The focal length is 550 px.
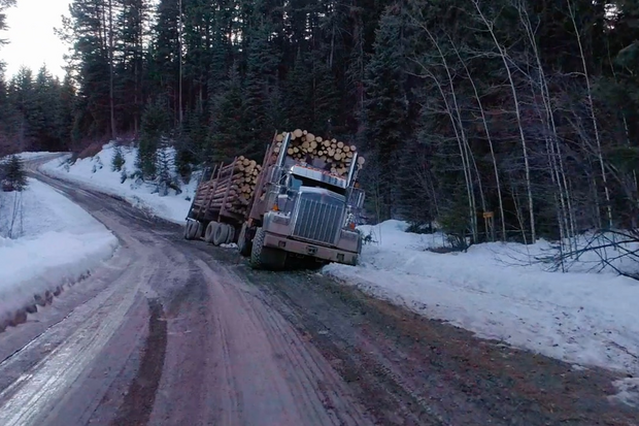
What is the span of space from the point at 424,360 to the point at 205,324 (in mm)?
3183

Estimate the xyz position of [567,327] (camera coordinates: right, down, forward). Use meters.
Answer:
(3.24, 1.49, 7.12)

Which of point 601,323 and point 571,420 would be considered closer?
point 571,420

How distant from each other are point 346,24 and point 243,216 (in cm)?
2730

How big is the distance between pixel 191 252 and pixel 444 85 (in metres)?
11.6

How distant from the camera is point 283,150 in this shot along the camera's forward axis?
15438 mm

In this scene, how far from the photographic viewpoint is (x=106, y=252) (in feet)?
54.2

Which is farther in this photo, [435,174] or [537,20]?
[435,174]

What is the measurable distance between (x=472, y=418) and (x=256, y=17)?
5208cm

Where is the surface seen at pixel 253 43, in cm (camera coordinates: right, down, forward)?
(-578, -1469, 4741)

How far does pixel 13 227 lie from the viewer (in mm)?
29344

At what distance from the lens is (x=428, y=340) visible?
670 cm

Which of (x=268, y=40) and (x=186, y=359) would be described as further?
(x=268, y=40)

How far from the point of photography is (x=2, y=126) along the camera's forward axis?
2867 cm

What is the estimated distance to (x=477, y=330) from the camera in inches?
284

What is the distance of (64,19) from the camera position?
205 ft

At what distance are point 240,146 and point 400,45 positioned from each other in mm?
12041

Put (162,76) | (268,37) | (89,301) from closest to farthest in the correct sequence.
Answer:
(89,301)
(268,37)
(162,76)

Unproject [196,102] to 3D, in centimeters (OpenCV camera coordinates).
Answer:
(-1299, -1164, 5756)

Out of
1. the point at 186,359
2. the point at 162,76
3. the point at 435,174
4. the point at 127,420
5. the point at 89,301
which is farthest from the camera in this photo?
the point at 162,76

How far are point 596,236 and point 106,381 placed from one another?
8880mm

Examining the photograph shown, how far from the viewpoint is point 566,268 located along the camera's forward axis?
11391 millimetres

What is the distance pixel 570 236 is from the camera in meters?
13.2
